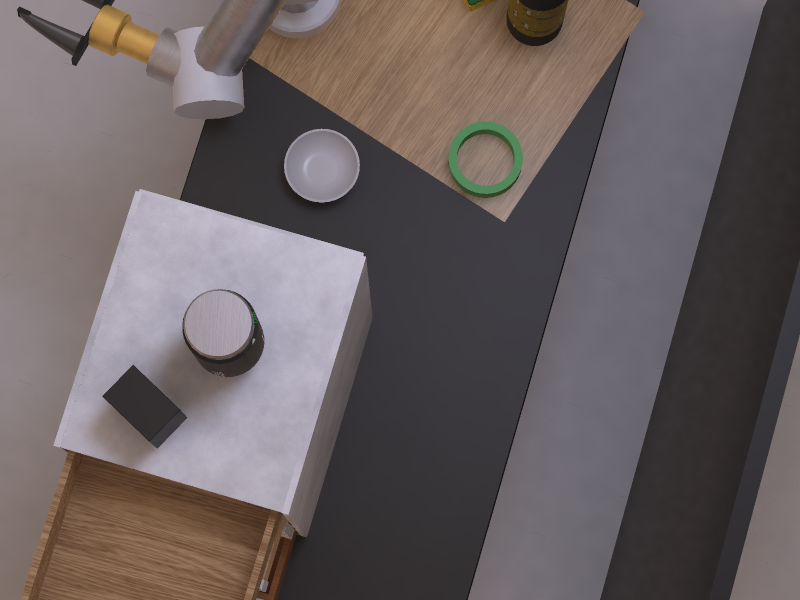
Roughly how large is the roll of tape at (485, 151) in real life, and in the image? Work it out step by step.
Actual span: about 10.0 cm
Edges: (485, 122), (485, 197)
Apparent span = 197 - 122 = 75 px
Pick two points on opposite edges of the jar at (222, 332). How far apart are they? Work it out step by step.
Actual span: about 7.7 cm
Edges: (190, 349), (256, 316)
Apparent span = sqrt((256 - 190)^2 + (349 - 316)^2) = 74 px
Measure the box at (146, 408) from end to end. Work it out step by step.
Actual span: about 8.1 cm
Edges: (118, 381), (171, 432)
Apparent span = sqrt((171 - 118)^2 + (432 - 381)^2) = 74 px
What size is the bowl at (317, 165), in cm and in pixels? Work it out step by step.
Actual span: about 9.8 cm
Edges: (284, 165), (359, 165)
Apparent span = 359 - 284 = 75 px
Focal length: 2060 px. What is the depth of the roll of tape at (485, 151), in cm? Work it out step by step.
Distance = focal length * actual span / apparent span = 2060 * 10.0 / 75 = 274.7 cm
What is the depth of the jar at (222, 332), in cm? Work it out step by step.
Distance = focal length * actual span / apparent span = 2060 * 7.7 / 74 = 214.4 cm
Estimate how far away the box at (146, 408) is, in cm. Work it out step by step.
Distance = focal length * actual span / apparent span = 2060 * 8.1 / 74 = 225.5 cm
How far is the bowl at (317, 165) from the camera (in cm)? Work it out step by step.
Distance = focal length * actual span / apparent span = 2060 * 9.8 / 75 = 269.2 cm
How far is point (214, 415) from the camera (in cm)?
225.2
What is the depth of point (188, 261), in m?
2.28
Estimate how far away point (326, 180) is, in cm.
271.1
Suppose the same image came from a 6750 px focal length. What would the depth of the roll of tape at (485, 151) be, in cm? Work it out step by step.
Distance = focal length * actual span / apparent span = 6750 * 10.0 / 75 = 900.0 cm
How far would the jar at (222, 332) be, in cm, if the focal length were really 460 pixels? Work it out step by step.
Distance = focal length * actual span / apparent span = 460 * 7.7 / 74 = 47.9 cm
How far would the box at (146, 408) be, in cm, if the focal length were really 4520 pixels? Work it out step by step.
Distance = focal length * actual span / apparent span = 4520 * 8.1 / 74 = 494.8 cm
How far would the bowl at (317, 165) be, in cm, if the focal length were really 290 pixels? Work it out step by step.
Distance = focal length * actual span / apparent span = 290 * 9.8 / 75 = 37.9 cm
